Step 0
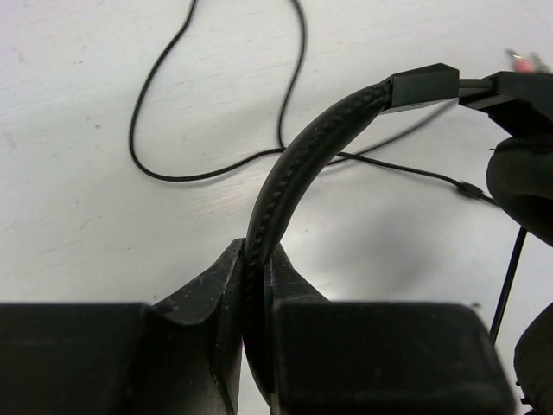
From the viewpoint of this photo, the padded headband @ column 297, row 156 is 4.4 inches away.
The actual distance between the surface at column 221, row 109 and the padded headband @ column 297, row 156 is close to 6.7 inches.
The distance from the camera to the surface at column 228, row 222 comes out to 10.1 inches.
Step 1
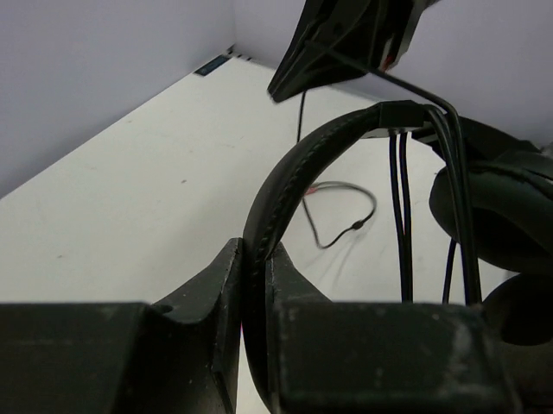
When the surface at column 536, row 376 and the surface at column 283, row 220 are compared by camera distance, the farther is the surface at column 536, row 376.
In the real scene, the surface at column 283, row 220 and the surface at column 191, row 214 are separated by 16.2 inches, point to point.
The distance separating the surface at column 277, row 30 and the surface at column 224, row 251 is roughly 31.4 inches.
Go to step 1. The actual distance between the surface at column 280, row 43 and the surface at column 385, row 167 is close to 17.1 inches.
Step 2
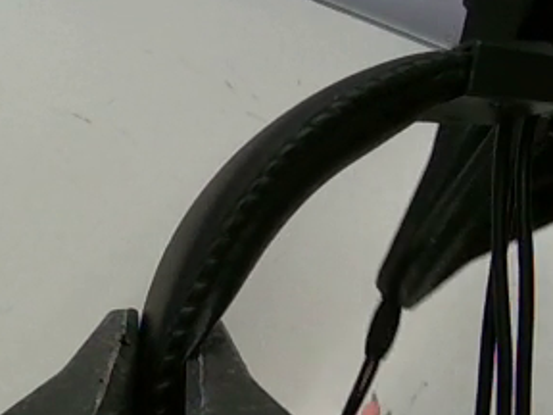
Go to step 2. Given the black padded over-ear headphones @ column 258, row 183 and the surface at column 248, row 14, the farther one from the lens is the surface at column 248, row 14.
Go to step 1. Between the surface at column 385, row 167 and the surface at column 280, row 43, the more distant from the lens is the surface at column 280, row 43.
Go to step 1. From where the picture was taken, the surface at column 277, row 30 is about 31.2 inches away.
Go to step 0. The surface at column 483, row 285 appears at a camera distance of 11.0 inches.
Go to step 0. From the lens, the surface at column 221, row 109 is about 10.4 inches away.
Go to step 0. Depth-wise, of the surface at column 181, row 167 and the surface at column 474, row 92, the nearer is the surface at column 474, row 92.
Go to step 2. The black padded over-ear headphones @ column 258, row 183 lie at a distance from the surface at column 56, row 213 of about 15.9 inches.
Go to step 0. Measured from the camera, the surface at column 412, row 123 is 11.2 inches away.
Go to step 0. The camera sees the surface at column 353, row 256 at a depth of 10.5 inches.
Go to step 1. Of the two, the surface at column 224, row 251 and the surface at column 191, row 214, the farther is the surface at column 191, row 214.
